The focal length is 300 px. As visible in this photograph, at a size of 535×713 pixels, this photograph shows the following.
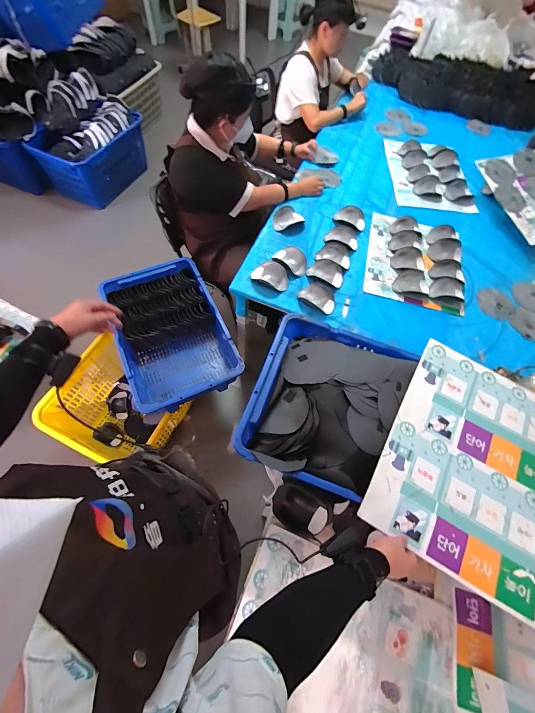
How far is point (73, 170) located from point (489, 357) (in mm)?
2528

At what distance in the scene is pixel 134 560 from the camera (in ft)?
1.009

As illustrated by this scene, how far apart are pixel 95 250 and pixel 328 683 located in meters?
2.243

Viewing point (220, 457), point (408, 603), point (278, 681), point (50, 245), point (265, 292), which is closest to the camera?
point (278, 681)

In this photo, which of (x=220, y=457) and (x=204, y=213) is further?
(x=220, y=457)

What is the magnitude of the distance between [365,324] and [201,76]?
99.2cm

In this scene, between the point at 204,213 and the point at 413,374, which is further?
the point at 204,213

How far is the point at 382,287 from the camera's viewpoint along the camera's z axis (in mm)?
1178

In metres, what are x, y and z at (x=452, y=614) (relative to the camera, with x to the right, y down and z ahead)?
(0.447, 0.623, 0.731)

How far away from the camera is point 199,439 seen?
1.591 metres

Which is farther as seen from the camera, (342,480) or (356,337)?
(356,337)

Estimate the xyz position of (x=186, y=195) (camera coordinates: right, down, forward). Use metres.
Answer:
(-0.350, -0.691, 1.300)

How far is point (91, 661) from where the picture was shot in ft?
0.726

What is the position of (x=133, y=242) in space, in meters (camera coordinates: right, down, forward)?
(-0.854, -0.725, 1.933)

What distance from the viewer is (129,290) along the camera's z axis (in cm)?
137.0

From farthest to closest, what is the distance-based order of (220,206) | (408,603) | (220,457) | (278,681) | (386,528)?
(220,457) → (220,206) → (408,603) → (386,528) → (278,681)

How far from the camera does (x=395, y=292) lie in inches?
46.29

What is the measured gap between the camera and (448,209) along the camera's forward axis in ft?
4.711

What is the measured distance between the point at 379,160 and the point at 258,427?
1.592m

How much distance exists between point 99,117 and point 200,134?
1.485 metres

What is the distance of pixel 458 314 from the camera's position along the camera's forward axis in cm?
115.7

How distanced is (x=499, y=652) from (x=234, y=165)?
65.49 inches

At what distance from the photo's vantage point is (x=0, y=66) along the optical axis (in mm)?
1682
